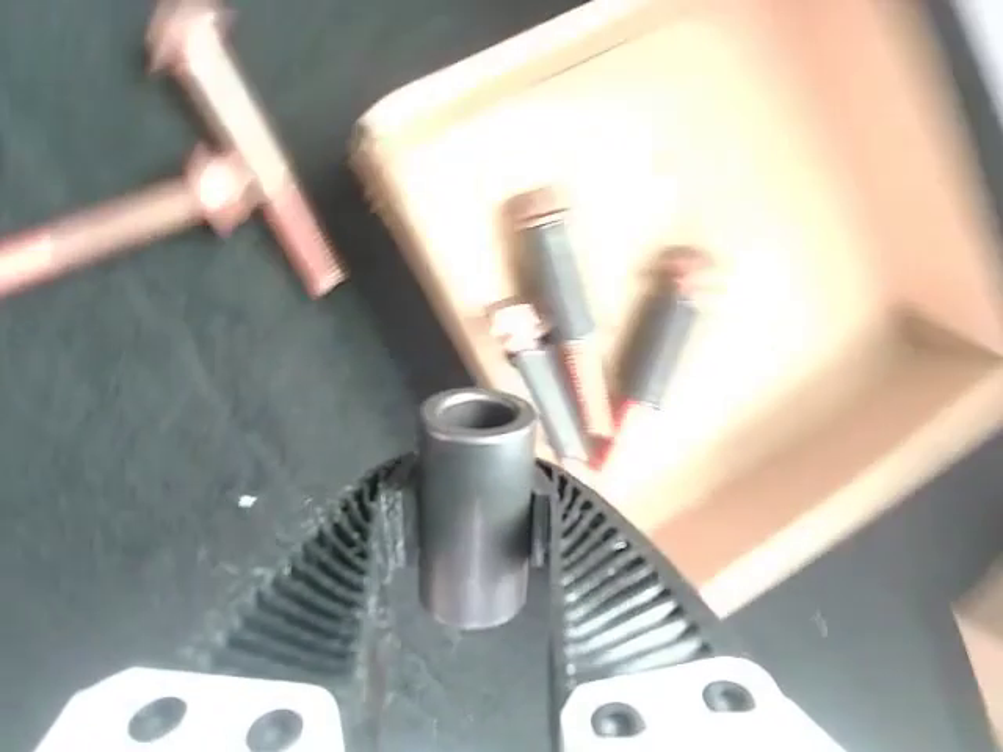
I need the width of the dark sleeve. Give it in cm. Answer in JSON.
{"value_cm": 1.9}
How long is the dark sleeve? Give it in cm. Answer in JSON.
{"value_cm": 4.2}
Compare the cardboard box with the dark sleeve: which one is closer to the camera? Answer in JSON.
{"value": "dark sleeve"}
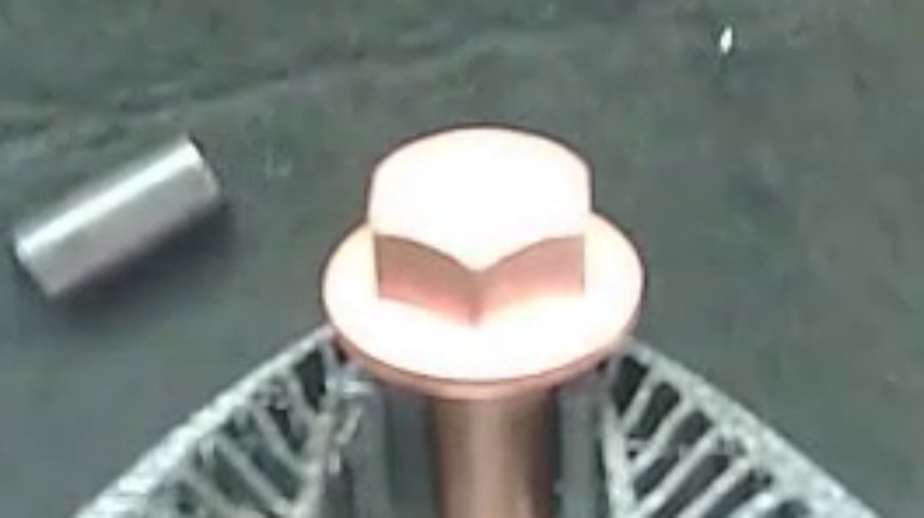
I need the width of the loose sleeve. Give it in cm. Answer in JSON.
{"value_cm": 1.5}
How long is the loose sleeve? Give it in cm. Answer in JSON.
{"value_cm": 3.5}
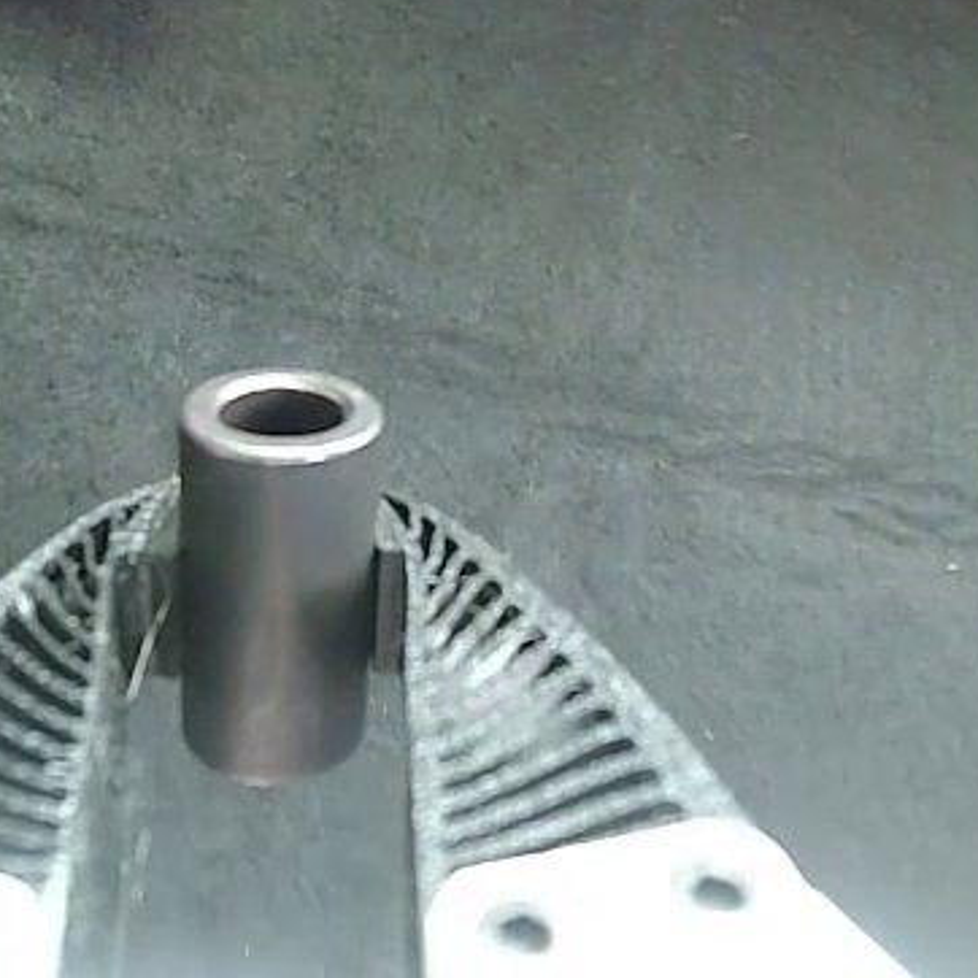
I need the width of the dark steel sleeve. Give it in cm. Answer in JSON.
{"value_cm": 1.9}
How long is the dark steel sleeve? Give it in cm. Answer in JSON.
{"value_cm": 4.2}
